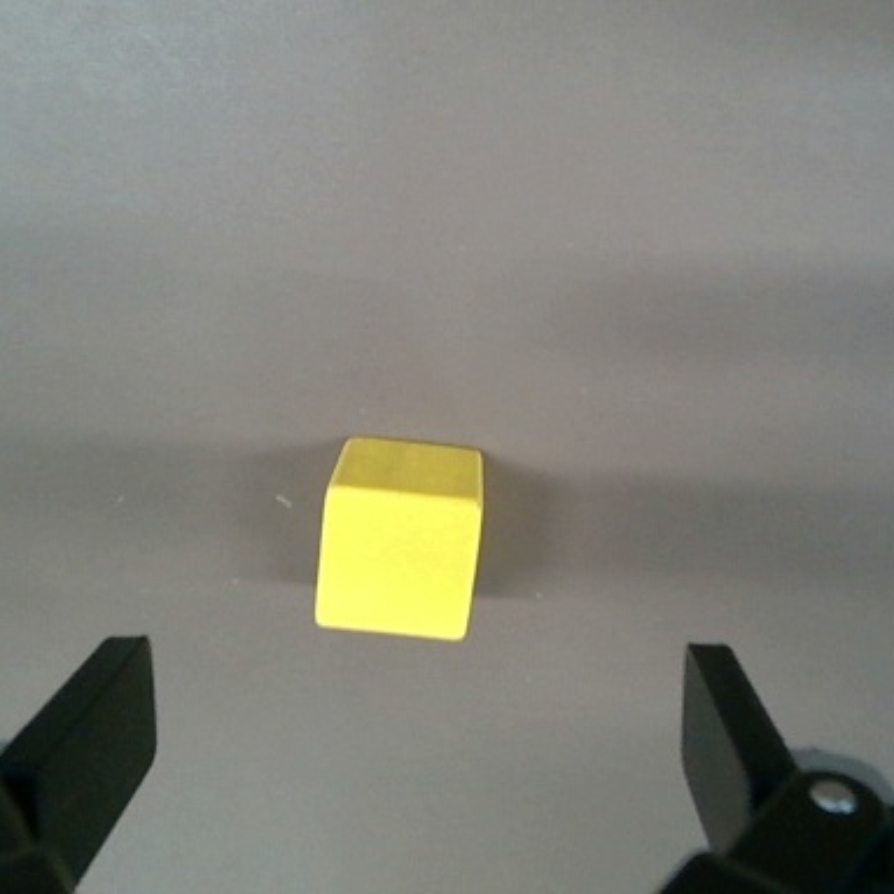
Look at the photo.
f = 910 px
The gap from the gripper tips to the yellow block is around five inches.
